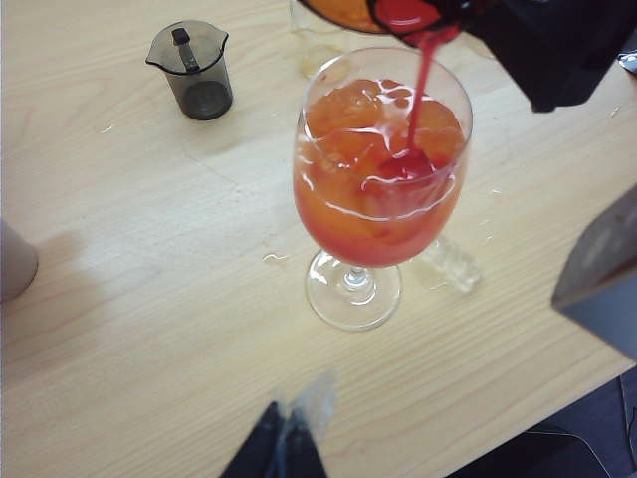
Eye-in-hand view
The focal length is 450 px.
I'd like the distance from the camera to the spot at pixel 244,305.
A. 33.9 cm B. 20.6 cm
A

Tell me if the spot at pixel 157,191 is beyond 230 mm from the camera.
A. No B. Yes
B

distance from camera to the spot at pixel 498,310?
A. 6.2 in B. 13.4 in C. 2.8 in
B

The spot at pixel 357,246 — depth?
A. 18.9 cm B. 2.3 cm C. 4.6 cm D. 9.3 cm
A

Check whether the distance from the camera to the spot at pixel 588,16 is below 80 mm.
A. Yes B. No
B

